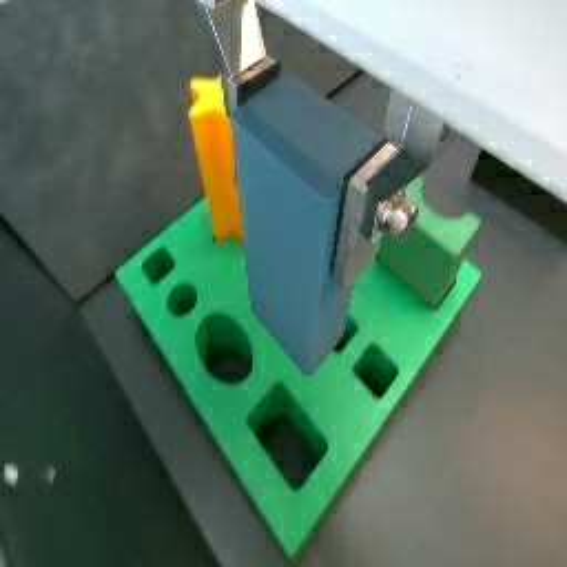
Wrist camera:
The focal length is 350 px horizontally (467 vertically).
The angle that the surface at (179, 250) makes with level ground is 1 degree.
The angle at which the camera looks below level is 54 degrees.
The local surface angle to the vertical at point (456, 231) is 89 degrees.
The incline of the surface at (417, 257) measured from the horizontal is 88 degrees.
